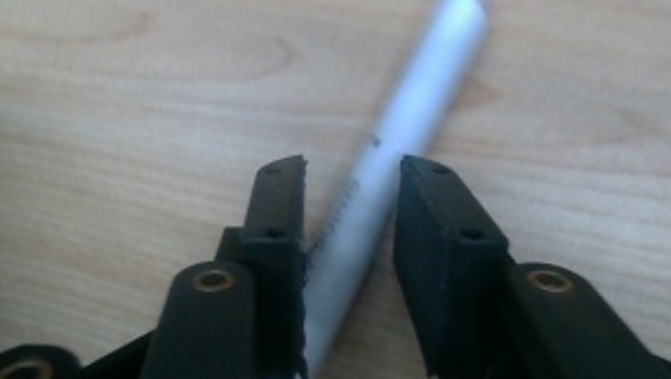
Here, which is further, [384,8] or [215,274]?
[384,8]

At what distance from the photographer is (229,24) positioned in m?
0.13

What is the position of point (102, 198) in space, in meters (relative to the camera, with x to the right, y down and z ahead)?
(-0.057, 0.002, 0.121)

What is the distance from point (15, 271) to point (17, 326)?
0.01 metres

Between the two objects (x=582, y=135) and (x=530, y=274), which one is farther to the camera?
(x=582, y=135)

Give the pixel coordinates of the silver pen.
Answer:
[399, 149]

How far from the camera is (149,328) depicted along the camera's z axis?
111mm

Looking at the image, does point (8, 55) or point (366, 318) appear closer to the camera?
point (366, 318)

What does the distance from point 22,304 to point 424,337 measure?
0.299 feet

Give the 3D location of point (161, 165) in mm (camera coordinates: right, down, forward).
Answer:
(-43, -6, 123)

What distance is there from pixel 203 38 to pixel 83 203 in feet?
0.17

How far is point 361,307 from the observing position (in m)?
0.11

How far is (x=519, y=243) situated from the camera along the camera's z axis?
11.4cm

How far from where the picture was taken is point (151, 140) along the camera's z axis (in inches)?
4.91

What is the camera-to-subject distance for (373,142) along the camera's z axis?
11.5 cm

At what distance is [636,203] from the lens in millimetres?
116

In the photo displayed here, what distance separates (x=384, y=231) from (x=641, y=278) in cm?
5.6

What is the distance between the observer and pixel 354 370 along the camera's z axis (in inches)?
4.21
